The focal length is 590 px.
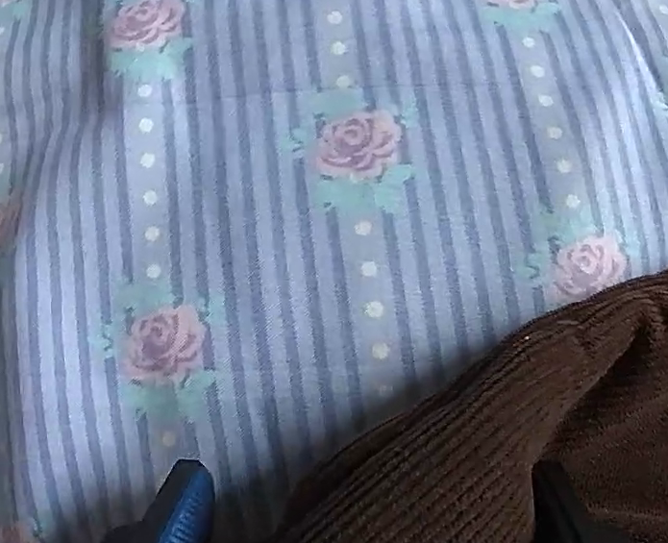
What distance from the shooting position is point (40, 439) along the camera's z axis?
122 mm

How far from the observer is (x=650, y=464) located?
4.93 inches

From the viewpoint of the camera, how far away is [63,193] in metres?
0.13

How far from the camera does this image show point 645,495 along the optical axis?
122mm
